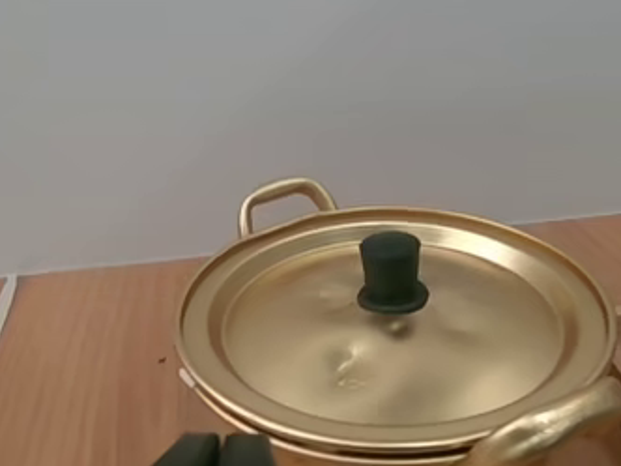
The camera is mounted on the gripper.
depth order pixel <275, 356> vs pixel <137, 176> - farther - Pixel <137, 176>.
pixel <245, 21> z-depth - 434 mm.
point-to-point distance pixel <137, 176>–pixel <90, 143> - 35 mm.
which nearer pixel <90, 143> or pixel <356, 210> - Pixel <356, 210>.
lens-to-pixel <51, 73> distance - 435 mm.
depth to pixel <436, 364> - 253 mm.
point-to-point distance pixel <51, 73>–pixel <245, 21> - 119 mm.
